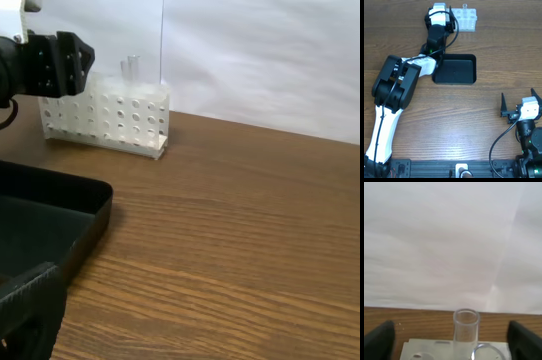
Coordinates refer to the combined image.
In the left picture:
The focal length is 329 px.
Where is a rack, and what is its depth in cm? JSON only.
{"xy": [108, 117], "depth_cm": 46.6}
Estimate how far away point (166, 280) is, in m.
0.308
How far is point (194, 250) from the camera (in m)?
0.345
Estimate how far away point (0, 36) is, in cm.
33.4
